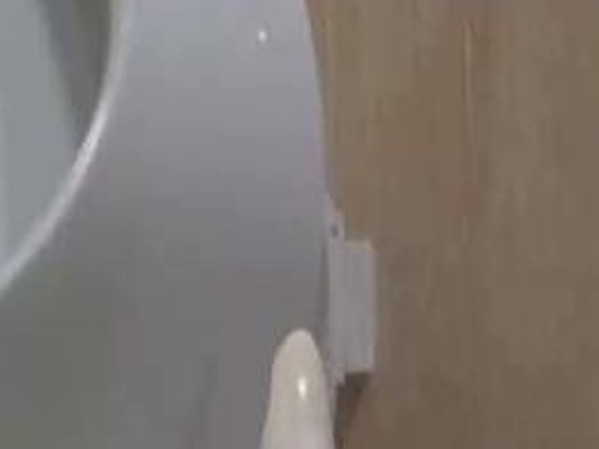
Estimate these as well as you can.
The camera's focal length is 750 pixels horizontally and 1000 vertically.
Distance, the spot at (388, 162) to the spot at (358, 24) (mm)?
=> 107 mm
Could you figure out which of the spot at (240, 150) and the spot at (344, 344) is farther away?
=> the spot at (344, 344)
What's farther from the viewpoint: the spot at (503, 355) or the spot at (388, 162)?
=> the spot at (388, 162)
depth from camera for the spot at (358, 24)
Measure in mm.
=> 710 mm
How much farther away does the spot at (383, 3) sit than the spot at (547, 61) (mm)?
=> 122 mm
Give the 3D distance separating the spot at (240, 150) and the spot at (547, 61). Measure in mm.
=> 371 mm
